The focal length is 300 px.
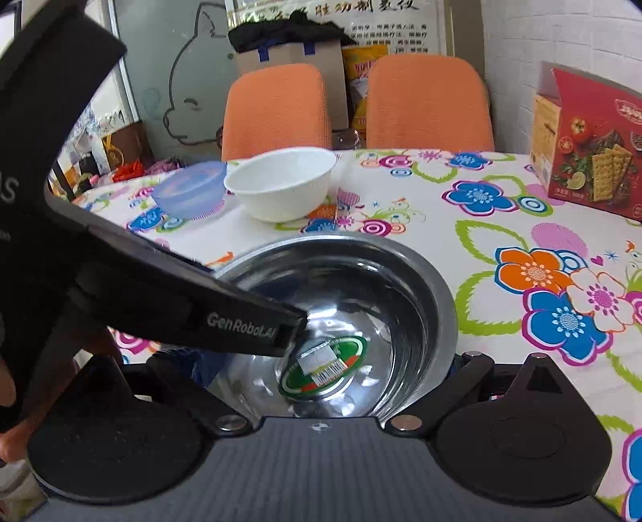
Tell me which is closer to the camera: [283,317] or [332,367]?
[283,317]

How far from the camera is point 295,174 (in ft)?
1.11

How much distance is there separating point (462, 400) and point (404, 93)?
2.833ft

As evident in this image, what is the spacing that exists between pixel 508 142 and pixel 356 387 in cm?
108.4

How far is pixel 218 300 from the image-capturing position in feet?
0.26

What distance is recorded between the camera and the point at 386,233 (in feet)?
0.85

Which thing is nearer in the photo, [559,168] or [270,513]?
[270,513]

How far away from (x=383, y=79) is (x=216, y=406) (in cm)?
88.8

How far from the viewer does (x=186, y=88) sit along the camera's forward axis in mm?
1280

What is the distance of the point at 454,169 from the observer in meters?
0.35

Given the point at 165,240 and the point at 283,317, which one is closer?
the point at 283,317

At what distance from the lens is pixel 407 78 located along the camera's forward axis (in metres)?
0.71

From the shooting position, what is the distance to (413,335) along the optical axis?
127mm

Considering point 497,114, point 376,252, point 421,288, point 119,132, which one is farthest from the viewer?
point 119,132

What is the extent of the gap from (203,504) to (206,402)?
0.03 metres

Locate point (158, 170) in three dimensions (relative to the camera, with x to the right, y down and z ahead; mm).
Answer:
(-869, -492, 1371)

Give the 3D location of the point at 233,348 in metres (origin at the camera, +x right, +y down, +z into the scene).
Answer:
(-0.027, 0.026, 0.087)

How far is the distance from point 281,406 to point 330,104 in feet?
3.65

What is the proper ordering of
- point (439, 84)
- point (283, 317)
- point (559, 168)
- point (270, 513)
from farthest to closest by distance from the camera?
1. point (439, 84)
2. point (559, 168)
3. point (283, 317)
4. point (270, 513)

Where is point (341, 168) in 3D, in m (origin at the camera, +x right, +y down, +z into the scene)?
(0.025, -0.128, 0.389)

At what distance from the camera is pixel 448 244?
0.773ft

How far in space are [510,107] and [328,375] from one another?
107.2 cm

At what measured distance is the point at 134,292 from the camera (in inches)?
2.39
